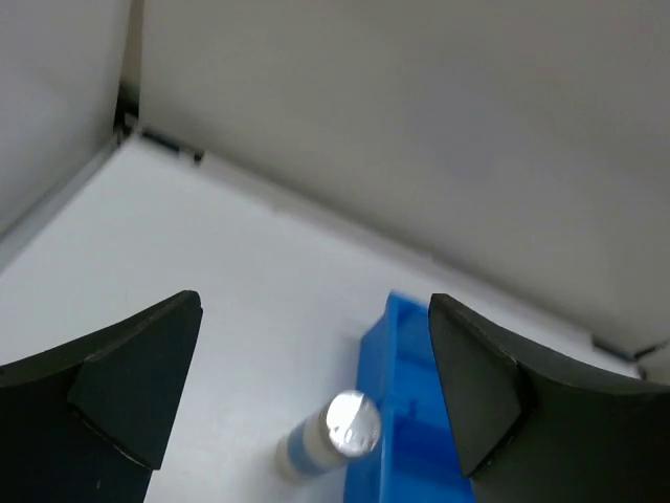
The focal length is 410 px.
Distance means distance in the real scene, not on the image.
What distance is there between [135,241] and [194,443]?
0.941 feet

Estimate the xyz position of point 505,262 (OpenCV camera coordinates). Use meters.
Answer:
(0.348, 0.014, 0.802)

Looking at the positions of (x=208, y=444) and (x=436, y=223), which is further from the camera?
(x=436, y=223)

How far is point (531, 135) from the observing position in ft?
2.00

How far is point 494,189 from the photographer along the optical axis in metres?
0.69

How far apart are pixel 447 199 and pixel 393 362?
347 mm

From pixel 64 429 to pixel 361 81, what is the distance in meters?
0.61

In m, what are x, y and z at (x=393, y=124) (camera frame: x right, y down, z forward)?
(0.103, -0.204, 0.640)

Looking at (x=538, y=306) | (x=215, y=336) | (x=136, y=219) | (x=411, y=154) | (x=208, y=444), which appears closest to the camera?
(x=208, y=444)

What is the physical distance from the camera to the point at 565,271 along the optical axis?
0.79 m

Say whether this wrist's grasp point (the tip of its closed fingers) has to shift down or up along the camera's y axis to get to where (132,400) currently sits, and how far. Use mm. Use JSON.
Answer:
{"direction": "down", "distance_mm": 19}

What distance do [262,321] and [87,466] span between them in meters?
0.50

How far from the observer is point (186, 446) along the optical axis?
45.4cm

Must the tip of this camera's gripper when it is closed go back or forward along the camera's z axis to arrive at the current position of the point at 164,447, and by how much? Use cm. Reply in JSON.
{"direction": "back", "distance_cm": 2.8}

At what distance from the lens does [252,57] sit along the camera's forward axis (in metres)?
0.61

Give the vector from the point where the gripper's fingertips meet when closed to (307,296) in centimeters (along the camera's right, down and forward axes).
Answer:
(-2.6, 4.6, 49.2)

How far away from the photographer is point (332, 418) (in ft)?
1.25

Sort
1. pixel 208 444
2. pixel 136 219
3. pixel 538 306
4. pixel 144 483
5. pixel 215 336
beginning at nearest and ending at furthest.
pixel 144 483, pixel 208 444, pixel 215 336, pixel 136 219, pixel 538 306

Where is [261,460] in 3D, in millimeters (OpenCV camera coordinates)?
(-77, 239, 476)

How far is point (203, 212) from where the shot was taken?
0.66 meters

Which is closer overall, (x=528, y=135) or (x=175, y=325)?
(x=175, y=325)

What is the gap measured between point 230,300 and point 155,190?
0.22 metres

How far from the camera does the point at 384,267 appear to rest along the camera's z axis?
0.75m

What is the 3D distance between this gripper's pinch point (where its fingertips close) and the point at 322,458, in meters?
0.30

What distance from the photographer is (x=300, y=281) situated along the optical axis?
65.2 centimetres

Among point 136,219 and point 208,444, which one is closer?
point 208,444

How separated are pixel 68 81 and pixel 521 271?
81.8 centimetres
